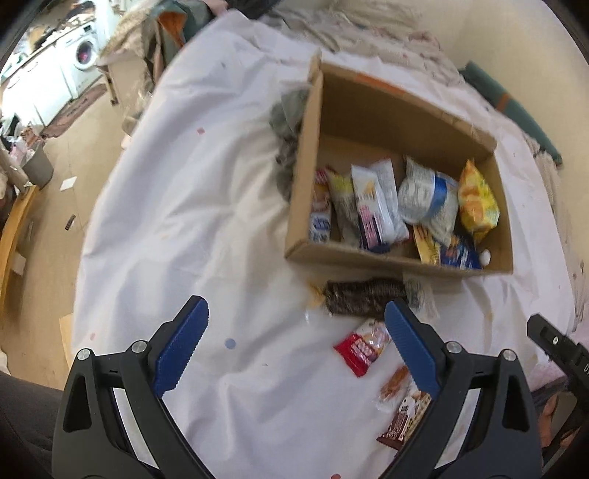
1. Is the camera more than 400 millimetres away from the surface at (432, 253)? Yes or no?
no
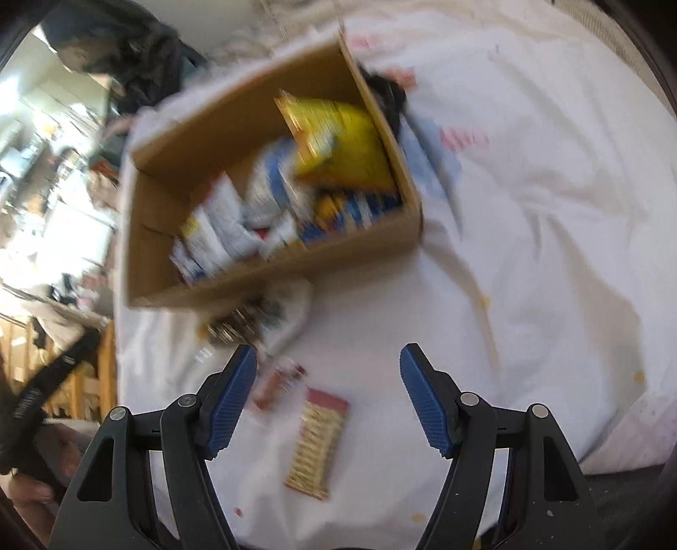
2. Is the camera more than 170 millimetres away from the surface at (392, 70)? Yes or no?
yes
